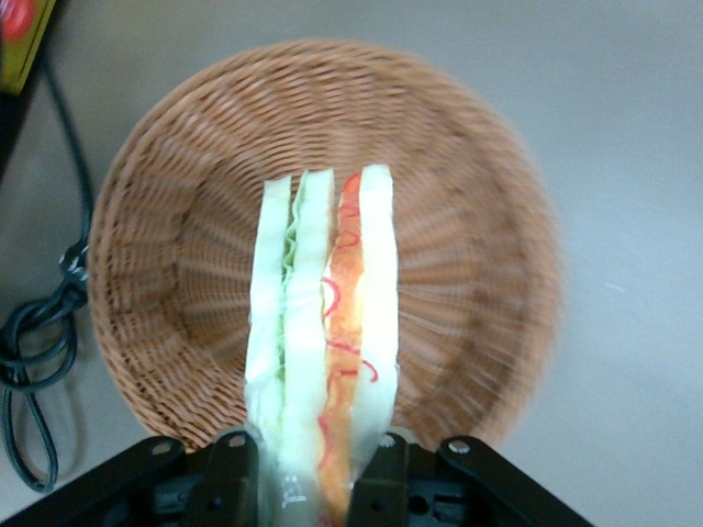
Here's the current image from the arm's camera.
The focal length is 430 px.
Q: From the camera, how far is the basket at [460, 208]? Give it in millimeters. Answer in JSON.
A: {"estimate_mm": 277}
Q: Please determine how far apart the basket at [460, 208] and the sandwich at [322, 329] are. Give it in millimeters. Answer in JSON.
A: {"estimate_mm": 176}
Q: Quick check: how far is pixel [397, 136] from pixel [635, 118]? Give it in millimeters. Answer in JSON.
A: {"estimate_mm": 155}
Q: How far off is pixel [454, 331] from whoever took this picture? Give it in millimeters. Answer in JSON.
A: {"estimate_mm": 289}
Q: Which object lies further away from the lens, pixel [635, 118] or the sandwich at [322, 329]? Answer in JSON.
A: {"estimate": "pixel [635, 118]"}
